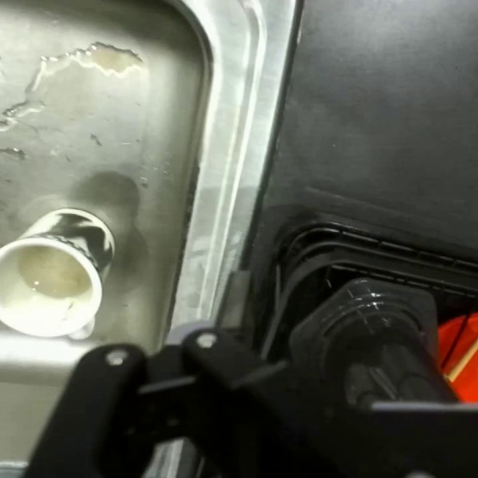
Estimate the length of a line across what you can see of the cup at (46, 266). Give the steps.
Real size ≈ 11.0 cm
Edges: (28, 334), (63, 208)
Apparent size = √((63 − 28)² + (334 − 208)²) = 131 px
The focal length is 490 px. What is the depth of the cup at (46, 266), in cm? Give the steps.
Depth = focal length × real size ÷ apparent size = 490 × 11.0 ÷ 131 = 41.1 cm
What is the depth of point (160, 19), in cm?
37.9
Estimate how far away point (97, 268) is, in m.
0.386
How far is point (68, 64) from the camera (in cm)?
39.3
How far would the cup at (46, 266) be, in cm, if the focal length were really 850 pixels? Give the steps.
Depth = focal length × real size ÷ apparent size = 850 × 11.0 ÷ 131 = 71.4 cm
